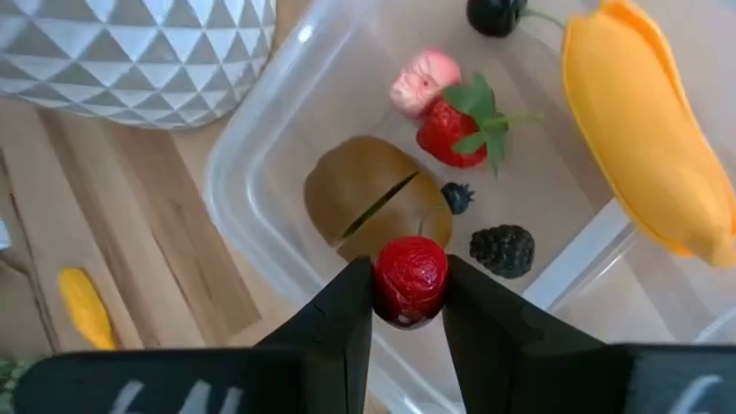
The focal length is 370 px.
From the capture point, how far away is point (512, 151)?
17.4 centimetres

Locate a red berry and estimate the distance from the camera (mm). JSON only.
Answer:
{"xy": [411, 270], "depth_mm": 89}

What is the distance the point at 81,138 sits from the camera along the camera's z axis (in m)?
0.245

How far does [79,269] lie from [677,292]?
0.339 meters

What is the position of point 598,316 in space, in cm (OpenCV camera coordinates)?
(10.1, 4.9, 16.7)

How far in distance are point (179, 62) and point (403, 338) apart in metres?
0.164

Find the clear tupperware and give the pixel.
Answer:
(259, 173)

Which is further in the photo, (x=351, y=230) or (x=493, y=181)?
(x=493, y=181)

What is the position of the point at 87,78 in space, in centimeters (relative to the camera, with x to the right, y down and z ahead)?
(-10.7, -4.8, 13.8)

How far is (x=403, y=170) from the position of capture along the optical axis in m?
0.149

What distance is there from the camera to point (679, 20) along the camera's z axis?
6.09 inches

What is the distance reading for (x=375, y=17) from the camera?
0.189 meters

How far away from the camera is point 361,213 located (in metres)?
0.145

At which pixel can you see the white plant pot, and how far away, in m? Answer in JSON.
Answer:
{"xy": [137, 52], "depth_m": 0.140}

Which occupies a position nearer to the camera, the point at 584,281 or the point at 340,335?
the point at 340,335

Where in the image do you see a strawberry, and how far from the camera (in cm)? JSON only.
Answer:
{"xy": [457, 130], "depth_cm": 15.0}

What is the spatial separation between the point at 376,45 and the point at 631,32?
4.32 inches

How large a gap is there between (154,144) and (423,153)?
167mm

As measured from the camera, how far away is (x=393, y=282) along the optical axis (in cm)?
8.9

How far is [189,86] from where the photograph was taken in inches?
6.69

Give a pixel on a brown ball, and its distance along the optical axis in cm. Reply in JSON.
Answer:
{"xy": [368, 207], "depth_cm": 14.4}

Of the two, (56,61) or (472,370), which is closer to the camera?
(472,370)
